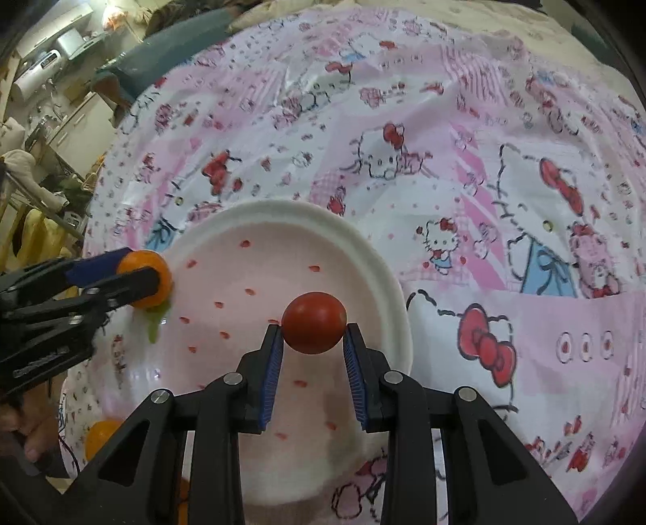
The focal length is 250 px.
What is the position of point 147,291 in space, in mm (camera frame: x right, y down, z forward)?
(-104, 14, 132)

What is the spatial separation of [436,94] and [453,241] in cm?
15.6

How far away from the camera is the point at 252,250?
0.18 metres

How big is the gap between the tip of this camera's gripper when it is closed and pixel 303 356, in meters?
0.02

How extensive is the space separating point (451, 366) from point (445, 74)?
0.937 feet

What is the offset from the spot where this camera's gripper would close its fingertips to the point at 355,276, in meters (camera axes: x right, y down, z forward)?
(0.024, -0.033, 0.014)

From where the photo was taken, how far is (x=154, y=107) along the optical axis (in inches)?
10.80

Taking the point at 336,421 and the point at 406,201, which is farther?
the point at 406,201

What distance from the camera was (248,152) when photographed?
9.00 inches

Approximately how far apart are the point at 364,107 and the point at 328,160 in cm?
8.8

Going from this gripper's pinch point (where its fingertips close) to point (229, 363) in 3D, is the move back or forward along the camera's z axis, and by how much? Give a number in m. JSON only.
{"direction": "forward", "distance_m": 0.026}

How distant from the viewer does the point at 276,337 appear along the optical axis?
10.4 centimetres

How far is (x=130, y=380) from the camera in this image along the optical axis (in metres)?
0.16

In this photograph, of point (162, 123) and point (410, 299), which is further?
point (162, 123)

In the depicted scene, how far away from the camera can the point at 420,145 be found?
0.584 ft

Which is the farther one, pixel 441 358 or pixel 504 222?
pixel 504 222

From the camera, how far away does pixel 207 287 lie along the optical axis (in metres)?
0.18

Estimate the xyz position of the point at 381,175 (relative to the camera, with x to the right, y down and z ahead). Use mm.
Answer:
(52, -71, 175)

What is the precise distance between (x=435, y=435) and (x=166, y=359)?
0.610 feet

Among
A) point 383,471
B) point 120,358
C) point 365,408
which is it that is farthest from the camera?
point 120,358

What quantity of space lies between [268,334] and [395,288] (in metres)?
0.07

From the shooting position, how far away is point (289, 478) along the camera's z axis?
9.8 centimetres

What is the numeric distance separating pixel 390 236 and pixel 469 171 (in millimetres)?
93

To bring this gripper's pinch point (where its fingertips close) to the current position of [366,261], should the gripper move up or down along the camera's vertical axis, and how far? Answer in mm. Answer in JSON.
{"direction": "up", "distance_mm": 41}

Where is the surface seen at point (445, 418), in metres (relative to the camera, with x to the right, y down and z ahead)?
(0.041, 0.047, 0.060)

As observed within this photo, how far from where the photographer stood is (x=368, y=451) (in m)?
0.10

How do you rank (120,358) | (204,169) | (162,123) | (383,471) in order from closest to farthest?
(383,471), (120,358), (204,169), (162,123)
